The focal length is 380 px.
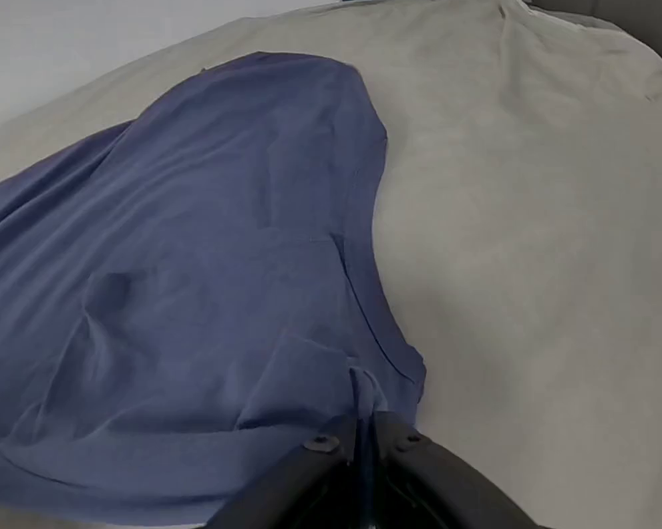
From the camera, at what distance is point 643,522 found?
0.11 m

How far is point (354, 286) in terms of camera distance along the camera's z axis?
0.20 m

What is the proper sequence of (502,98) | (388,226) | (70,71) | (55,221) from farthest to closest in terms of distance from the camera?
(70,71) → (502,98) → (55,221) → (388,226)

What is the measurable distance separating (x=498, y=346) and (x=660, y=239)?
0.15 meters

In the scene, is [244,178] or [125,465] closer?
[125,465]

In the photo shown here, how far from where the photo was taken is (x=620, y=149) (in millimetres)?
244

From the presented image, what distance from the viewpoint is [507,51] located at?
0.38 meters

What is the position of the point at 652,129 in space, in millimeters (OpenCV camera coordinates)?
(296, -126, 251)

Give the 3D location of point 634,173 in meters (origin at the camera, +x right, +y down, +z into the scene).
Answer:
(0.234, -0.070, 0.225)

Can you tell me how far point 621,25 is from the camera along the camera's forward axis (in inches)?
13.58

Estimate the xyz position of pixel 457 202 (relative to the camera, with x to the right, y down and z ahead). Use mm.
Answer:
(84, -41, 242)

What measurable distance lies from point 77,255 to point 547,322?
321 mm

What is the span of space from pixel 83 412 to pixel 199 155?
20.1 centimetres

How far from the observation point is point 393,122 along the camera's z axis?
1.031 feet

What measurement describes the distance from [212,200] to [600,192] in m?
0.28

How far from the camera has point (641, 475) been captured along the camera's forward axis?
0.12 meters

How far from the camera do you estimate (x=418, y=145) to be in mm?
288

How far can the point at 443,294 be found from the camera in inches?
8.02

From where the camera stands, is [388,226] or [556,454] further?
[388,226]

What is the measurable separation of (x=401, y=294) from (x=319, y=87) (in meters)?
0.20

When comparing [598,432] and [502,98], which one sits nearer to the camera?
[598,432]

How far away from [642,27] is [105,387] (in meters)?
0.66

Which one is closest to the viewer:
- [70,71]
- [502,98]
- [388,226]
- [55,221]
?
[388,226]
